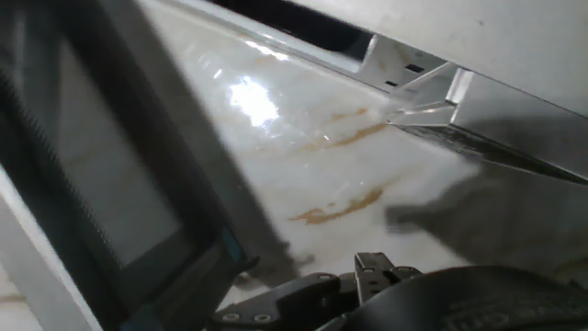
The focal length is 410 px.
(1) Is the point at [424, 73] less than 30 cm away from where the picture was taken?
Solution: yes
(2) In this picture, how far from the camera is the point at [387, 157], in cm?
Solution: Approximately 45.4 cm.
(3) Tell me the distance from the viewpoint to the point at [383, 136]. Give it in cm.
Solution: That's 45.2 cm.
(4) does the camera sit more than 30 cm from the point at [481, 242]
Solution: yes
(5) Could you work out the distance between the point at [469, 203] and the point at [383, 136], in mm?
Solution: That's roughly 118 mm.
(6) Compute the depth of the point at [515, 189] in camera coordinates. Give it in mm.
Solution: About 447 mm from the camera.
